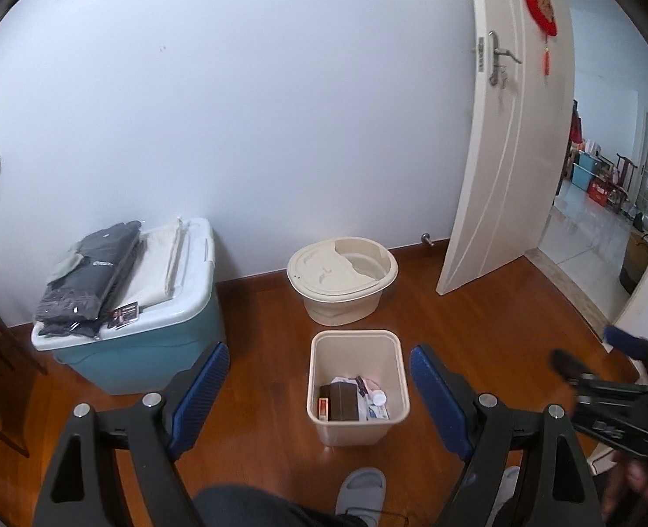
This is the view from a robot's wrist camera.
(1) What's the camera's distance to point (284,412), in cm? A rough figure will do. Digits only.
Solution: 70
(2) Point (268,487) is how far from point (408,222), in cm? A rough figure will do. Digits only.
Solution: 113
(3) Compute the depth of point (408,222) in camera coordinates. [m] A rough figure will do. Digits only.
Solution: 1.15
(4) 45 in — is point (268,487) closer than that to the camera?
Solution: Yes.
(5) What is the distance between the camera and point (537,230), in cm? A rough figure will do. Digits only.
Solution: 125
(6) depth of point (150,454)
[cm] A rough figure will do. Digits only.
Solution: 5
